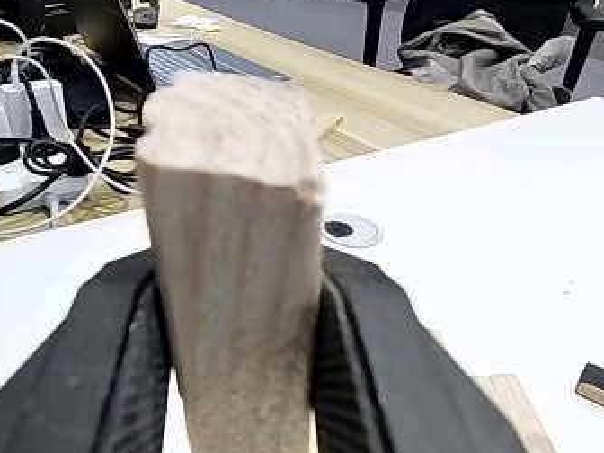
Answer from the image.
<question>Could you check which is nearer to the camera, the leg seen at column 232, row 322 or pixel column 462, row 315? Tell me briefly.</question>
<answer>The leg seen at column 232, row 322, I think.</answer>
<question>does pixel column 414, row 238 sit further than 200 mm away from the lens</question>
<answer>yes</answer>
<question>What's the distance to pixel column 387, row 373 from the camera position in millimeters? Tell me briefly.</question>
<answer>About 63 mm from the camera.</answer>
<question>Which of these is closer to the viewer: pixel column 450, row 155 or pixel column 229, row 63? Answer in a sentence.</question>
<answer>Pixel column 450, row 155 is nearer the lens.</answer>
